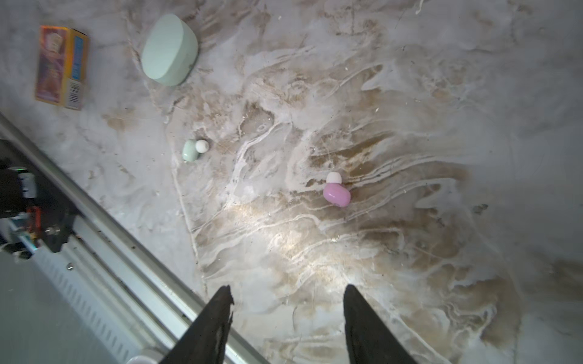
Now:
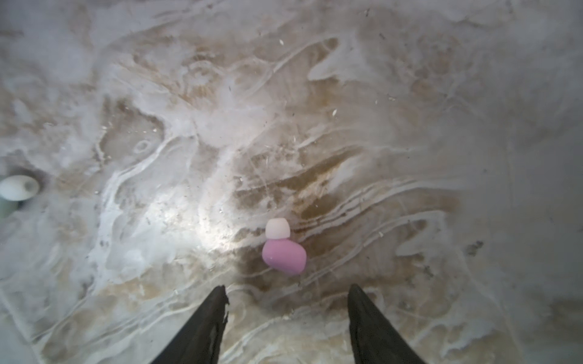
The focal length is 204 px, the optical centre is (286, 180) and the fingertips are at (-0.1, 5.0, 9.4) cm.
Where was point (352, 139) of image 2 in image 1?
[388, 127]
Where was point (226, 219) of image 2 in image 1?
[302, 172]
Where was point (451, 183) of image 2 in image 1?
[462, 159]
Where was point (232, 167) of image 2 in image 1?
[309, 141]
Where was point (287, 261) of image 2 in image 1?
[338, 197]
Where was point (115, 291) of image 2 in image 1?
[236, 209]
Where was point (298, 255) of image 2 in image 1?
[345, 195]
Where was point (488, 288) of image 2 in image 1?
[492, 242]
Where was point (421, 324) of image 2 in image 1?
[433, 261]
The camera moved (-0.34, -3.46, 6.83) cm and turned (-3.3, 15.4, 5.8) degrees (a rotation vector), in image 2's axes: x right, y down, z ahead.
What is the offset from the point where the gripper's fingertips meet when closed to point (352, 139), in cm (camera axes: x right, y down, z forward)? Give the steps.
Match in image 1: (388, 127)
Lens distortion: small
With the camera's turn undone = (388, 127) rotated by (3.3, -15.4, -5.8) degrees = (322, 113)
Disparity in x = 322 - 352 = -30 px
Pixels from centre = 322 - 286 = 36 px
Depth = (focal length * move right - pixels from centre * move ahead) / disparity = (204 * (-0.34) - 36 * 6.83) / (-30) = (-69.36 - 245.88) / (-30) = -315.24 / (-30) = 10.5 cm
Right of the camera = (x - centre x) * depth / focal length = (352 - 286) * 10.5 / 204 = 3.4 cm
Down from the camera = (y - centre y) * depth / focal length = (139 - 180) * 10.5 / 204 = -2.1 cm
Offset = (right, down, depth) - fingertips = (3.4, -2.1, 10.5) - (-0.1, 5.0, 9.4) = (3.5, -7.1, 1.1) cm
Between the fingers? no
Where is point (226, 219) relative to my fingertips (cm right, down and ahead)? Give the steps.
Match in image 1: (302, 172)
Lens distortion: small
With the camera's turn undone = (302, 172) rotated by (3.3, -15.4, -5.8) degrees = (245, 161)
Disparity in y = 161 - 219 = -58 px
Pixels from centre = 161 - 180 = -19 px
Depth = (focal length * move down - pixels from centre * move ahead) / disparity = (204 * (-3.46) - (-19) * 6.83) / (-58) = (-705.84 - (-129.77)) / (-58) = -576.07 / (-58) = 9.9 cm
Right of the camera = (x - centre x) * depth / focal length = (226 - 286) * 9.9 / 204 = -2.9 cm
Down from the camera = (y - centre y) * depth / focal length = (219 - 180) * 9.9 / 204 = 1.9 cm
Offset = (right, down, depth) - fingertips = (-2.9, 1.9, 9.9) - (-0.1, 5.0, 9.4) = (-2.8, -3.1, 0.5) cm
Between the fingers? no
